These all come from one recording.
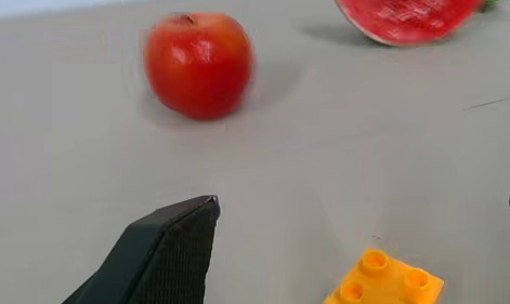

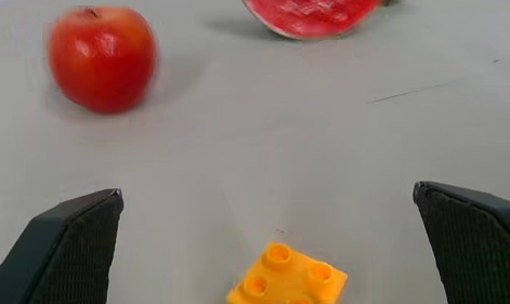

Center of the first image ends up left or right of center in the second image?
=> left
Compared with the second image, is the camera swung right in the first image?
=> no
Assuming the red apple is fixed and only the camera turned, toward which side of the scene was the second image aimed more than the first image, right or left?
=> right
